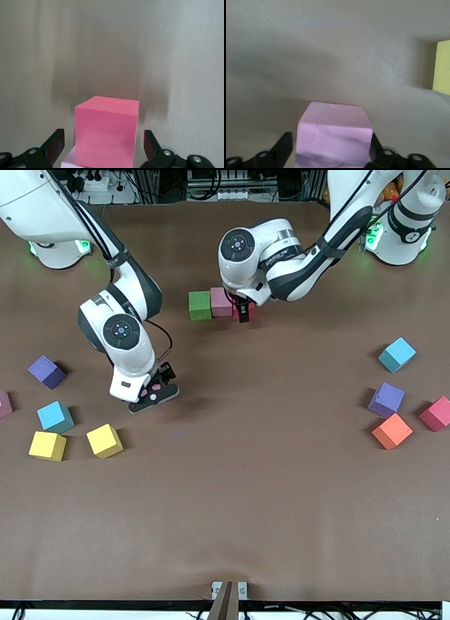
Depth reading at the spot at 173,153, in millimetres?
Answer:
About 104 mm
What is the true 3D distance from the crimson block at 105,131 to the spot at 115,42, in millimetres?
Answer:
About 112 mm
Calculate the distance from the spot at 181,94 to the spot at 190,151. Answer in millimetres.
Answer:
About 70 mm
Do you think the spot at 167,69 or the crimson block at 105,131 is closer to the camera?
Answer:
The crimson block at 105,131
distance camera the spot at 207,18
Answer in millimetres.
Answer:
About 149 mm
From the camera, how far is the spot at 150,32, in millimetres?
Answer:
About 164 mm
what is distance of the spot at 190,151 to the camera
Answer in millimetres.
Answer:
About 162 mm
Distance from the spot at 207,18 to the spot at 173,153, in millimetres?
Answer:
About 146 mm
